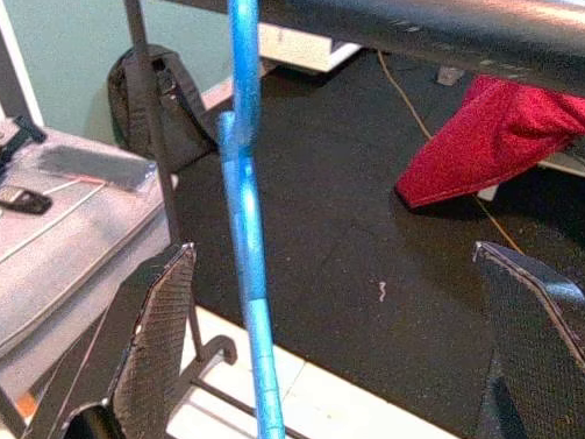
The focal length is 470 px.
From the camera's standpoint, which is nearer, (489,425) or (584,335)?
(584,335)

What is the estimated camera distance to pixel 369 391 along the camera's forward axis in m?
0.956

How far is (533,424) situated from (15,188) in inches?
37.77

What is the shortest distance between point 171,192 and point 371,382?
595mm

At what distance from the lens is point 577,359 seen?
73 mm

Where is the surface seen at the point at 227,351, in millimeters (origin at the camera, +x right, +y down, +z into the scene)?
(-134, 269, 976)

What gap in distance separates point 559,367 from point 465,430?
0.953 metres

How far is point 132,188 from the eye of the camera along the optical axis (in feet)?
2.975

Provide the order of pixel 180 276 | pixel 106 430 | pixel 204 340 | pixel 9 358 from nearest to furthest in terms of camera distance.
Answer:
pixel 106 430 < pixel 180 276 < pixel 9 358 < pixel 204 340

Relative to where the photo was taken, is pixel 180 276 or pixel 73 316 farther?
pixel 73 316

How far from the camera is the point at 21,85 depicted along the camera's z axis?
1123 mm

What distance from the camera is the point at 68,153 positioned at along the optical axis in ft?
3.126

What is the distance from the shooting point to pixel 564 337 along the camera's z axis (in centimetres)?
7.7

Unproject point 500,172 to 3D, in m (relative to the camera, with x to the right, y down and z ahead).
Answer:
(0.532, -0.120, 1.180)

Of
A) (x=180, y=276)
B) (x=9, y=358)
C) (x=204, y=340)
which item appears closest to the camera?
(x=180, y=276)

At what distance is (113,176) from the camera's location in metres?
0.909

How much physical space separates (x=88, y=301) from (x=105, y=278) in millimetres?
48

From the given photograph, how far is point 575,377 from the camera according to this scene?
0.074 m

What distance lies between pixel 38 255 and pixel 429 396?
770 millimetres

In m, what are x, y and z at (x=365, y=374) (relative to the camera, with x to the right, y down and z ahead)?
(0.153, 0.320, 0.985)

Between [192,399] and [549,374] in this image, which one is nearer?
[549,374]

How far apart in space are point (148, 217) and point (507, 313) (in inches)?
35.20

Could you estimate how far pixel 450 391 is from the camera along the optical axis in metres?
0.962
